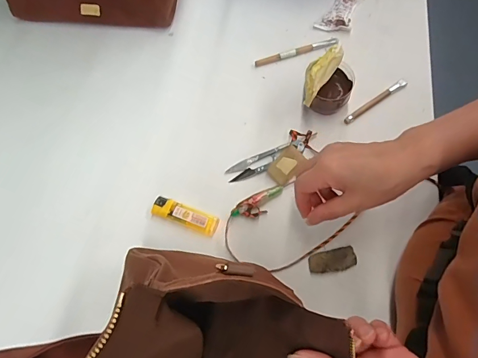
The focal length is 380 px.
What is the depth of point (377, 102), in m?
0.509
